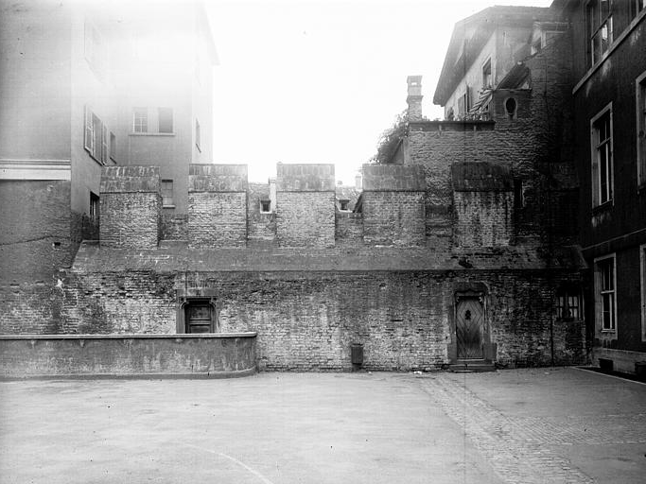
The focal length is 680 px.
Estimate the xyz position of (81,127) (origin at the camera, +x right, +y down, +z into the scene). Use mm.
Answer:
(-7076, -3371, 19828)

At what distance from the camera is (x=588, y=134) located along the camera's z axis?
18.1 meters

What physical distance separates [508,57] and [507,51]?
0.24 metres

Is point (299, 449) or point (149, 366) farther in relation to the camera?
point (149, 366)

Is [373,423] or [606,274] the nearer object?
[373,423]

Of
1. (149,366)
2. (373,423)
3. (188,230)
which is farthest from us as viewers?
(188,230)

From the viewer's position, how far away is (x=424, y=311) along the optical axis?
59.3 feet

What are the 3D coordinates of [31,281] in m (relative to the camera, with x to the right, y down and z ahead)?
(-7.82, 1.05, 18.14)

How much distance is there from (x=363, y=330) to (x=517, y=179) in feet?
20.5

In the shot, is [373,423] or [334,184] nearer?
[373,423]

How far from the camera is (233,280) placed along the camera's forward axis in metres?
18.3

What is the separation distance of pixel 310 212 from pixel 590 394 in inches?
357

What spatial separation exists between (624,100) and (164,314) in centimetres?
1266

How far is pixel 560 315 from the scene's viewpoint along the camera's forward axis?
18.2 meters

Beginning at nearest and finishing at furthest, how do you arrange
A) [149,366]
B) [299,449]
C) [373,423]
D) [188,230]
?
[299,449], [373,423], [149,366], [188,230]

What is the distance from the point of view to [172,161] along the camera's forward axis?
2729 centimetres

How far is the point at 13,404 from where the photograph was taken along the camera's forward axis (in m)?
12.2

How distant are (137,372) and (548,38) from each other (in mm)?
14642

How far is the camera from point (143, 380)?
51.8 ft

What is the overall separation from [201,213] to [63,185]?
381 cm

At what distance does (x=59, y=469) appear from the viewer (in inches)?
292

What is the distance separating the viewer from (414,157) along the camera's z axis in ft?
64.3

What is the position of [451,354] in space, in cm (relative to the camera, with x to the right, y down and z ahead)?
(342, 298, 1795)
